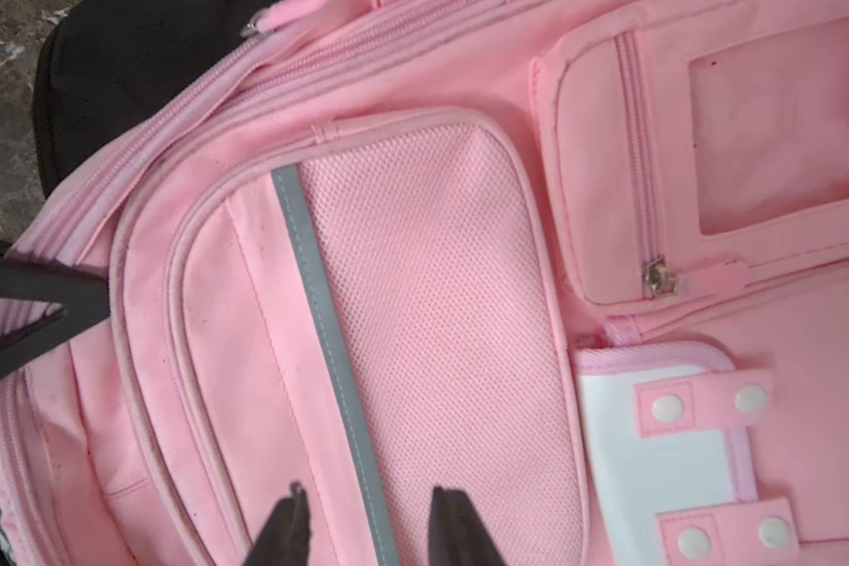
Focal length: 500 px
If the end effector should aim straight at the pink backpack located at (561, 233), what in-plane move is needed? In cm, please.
7.5 cm to the right; 0.0 cm up.
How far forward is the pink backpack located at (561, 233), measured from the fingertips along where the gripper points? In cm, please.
11.5 cm.
